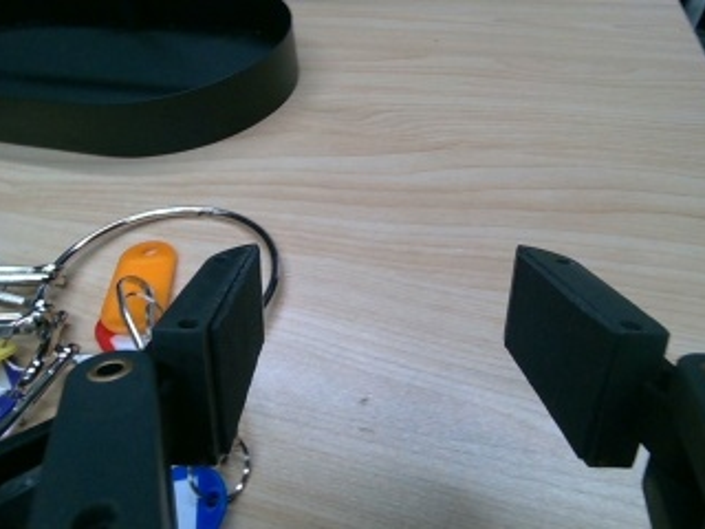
dist the spot at pixel (x=232, y=419) to the spot at pixel (x=589, y=258) (centimetres) = 15.0
lens-to-spot at pixel (x=232, y=419) distance (centimetres) = 7.9
real distance the spot at pixel (x=487, y=371) to the spot at pixel (x=644, y=93) (centimetres) = 19.8
the spot at pixel (x=459, y=501) range from camera (centimetres) = 12.6
the spot at pixel (x=208, y=419) depth (centimetres) = 7.3
the spot at pixel (x=589, y=258) z distance from camera (centimetres) = 17.9
